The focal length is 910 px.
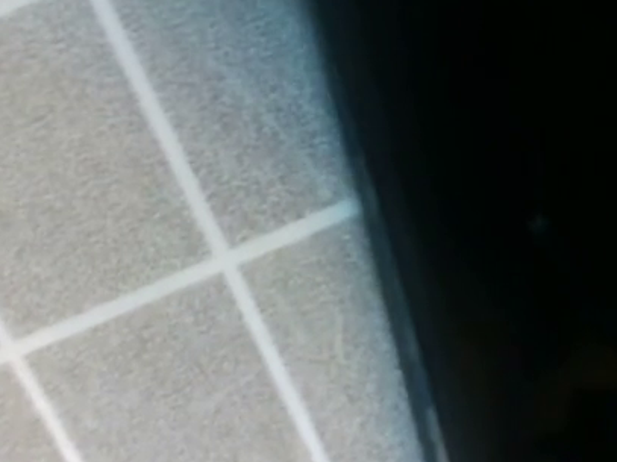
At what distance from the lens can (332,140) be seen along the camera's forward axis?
5.50 inches

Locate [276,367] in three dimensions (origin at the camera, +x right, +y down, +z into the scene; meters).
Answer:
(-0.005, 0.023, 0.152)

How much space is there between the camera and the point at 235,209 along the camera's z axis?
5.78 inches

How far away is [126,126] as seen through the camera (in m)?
0.146

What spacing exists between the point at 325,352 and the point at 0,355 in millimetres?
55

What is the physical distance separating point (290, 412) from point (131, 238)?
40mm

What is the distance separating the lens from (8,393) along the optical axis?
0.507 ft

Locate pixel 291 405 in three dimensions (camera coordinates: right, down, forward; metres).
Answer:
(-0.003, 0.030, 0.153)

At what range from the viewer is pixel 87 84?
0.145 meters

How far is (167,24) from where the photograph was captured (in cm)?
14.0

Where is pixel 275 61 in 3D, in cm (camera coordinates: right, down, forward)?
(-0.5, -2.5, 13.8)

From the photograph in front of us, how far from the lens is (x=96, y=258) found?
150 mm

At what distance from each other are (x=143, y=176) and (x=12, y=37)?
29 millimetres

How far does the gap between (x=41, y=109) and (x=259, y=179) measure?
1.42 inches

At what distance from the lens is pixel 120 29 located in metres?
0.142

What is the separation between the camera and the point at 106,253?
150 mm

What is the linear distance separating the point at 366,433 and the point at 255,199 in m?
0.044
